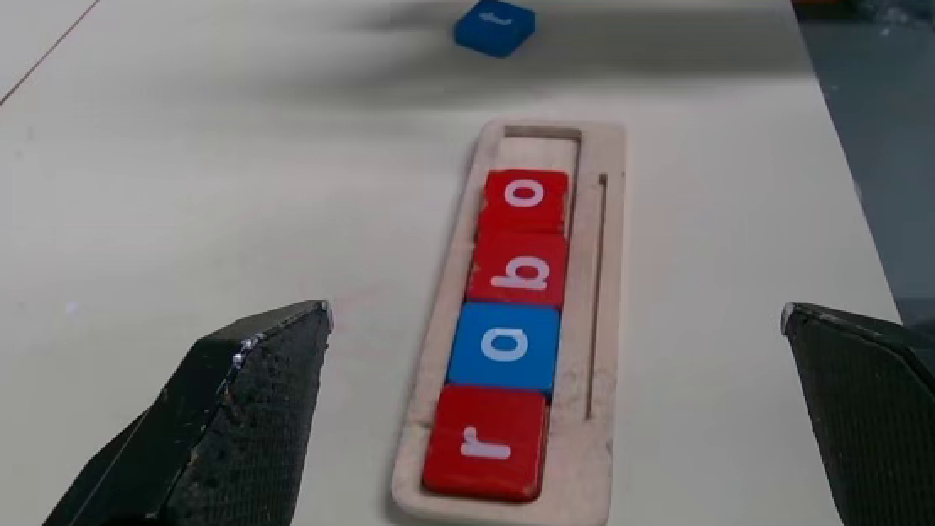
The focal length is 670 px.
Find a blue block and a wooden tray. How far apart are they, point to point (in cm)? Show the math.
Blue block: at (507, 341), depth ≈ 20.3 cm
Wooden tray: at (571, 509), depth ≈ 17.5 cm
Gap across the image ≈ 4.5 cm
Depth gap = 20.3 - 17.5 = 2.8 cm
Distance = √(gap across the image² + depth gap²) = √(4.5² + 2.8²) = 5.3 cm
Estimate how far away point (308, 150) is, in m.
0.278
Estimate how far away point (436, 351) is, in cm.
20.8
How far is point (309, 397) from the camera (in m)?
0.092
